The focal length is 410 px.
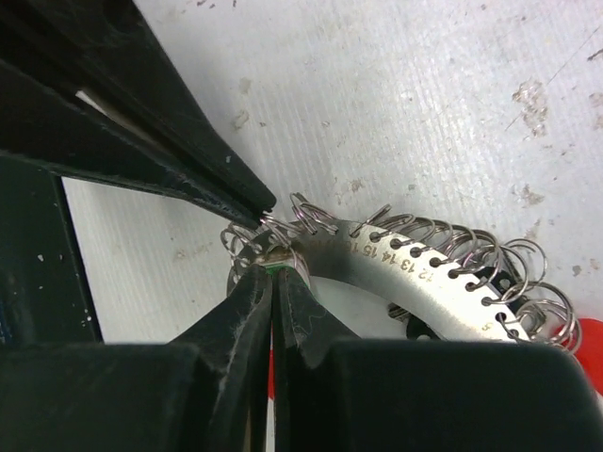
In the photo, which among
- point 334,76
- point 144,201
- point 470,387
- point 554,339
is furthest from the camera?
point 144,201

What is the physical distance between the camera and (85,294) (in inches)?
8.53

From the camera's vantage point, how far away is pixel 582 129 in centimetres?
16.0

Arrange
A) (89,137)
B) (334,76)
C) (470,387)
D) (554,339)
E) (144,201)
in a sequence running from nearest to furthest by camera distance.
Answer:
(470,387) < (89,137) < (554,339) < (334,76) < (144,201)

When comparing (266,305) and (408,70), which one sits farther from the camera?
(408,70)

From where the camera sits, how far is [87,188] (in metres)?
0.21

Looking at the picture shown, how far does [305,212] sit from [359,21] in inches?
3.39

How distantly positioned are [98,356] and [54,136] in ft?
0.23

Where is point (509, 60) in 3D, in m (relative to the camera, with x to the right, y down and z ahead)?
(0.082, -0.065, 0.165)

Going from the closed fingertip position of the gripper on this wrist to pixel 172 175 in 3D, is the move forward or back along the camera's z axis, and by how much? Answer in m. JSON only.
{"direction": "back", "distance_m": 0.037}

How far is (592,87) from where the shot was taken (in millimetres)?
159

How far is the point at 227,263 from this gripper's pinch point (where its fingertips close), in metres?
0.05

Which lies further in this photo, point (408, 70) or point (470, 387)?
point (408, 70)

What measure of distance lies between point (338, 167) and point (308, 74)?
0.04 m

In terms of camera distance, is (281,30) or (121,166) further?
(281,30)

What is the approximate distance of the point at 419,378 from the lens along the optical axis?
0.108 feet

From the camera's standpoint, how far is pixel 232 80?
0.632 feet

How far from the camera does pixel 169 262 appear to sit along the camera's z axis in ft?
0.67

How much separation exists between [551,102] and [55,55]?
0.17 metres

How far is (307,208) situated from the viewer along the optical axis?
0.600 feet

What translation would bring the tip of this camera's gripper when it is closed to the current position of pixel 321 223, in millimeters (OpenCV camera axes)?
(19, -19, 24)

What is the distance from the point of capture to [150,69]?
3.76 inches

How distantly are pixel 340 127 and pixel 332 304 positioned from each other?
0.257 feet

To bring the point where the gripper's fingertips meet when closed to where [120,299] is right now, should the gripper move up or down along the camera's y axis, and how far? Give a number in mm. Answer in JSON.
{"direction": "down", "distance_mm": 21}

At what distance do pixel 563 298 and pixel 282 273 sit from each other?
4.36 inches

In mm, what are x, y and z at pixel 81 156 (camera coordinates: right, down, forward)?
(-51, -16, 92)

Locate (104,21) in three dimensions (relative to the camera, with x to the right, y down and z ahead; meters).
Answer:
(-0.042, -0.043, 0.084)
